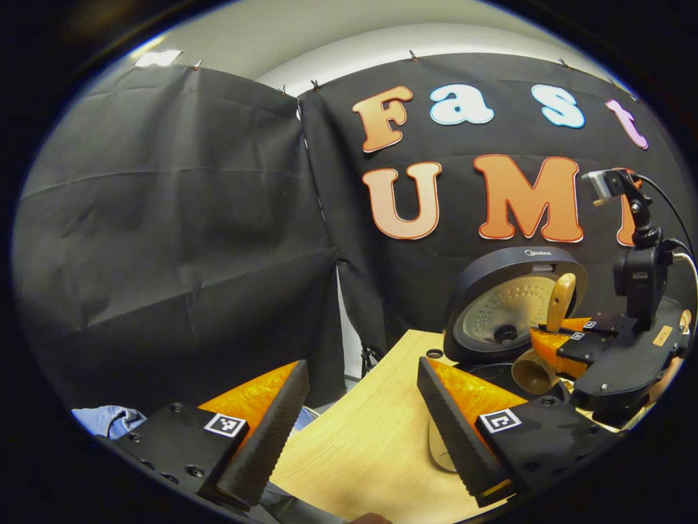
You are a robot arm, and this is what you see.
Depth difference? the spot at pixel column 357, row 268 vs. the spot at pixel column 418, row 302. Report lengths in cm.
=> 16.6 centimetres
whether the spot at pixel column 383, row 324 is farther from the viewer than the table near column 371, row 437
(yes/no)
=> yes
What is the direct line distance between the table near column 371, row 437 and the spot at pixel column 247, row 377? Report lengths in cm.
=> 48.6 centimetres
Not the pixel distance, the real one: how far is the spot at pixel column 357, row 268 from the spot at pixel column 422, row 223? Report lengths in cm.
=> 41.6 centimetres
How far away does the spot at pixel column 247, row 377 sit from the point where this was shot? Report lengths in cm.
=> 63.7 centimetres
